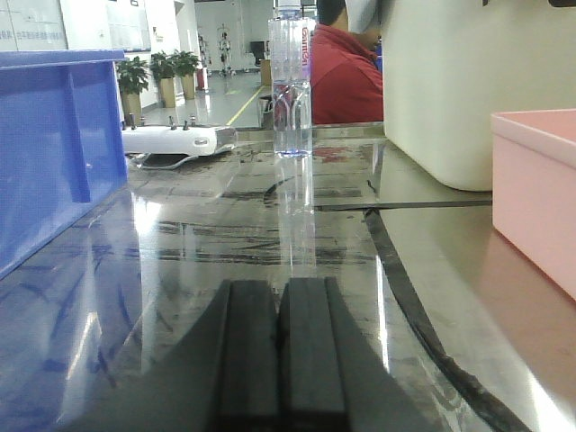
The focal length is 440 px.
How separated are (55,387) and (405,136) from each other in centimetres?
52.2

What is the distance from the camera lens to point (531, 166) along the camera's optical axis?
1.072 ft

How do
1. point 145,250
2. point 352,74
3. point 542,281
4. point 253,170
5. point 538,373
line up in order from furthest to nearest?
point 352,74 → point 253,170 → point 145,250 → point 542,281 → point 538,373

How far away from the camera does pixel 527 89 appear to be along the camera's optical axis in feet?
1.44

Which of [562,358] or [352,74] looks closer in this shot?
[562,358]

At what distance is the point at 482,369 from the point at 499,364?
0.40 inches

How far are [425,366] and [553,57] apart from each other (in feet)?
1.13

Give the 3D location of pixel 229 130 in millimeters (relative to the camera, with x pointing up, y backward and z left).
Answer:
(103, -709, 79)

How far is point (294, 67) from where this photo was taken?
65.3 centimetres

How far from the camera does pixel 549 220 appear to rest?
0.31 m

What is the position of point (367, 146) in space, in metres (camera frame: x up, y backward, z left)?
(0.082, -0.739, -0.148)

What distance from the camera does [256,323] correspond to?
91 mm

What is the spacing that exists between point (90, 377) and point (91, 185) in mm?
286

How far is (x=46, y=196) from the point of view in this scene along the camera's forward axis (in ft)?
1.32

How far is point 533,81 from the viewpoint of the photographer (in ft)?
1.43

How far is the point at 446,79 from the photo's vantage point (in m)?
0.46

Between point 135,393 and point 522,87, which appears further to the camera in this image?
point 522,87

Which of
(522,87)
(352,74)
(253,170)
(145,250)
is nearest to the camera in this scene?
(145,250)

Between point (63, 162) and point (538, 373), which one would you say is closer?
point (538, 373)

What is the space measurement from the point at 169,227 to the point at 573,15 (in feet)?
1.41

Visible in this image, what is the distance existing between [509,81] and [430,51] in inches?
3.59

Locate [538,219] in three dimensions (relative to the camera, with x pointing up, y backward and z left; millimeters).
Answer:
(-17, -323, -188)

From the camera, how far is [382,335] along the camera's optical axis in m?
0.27
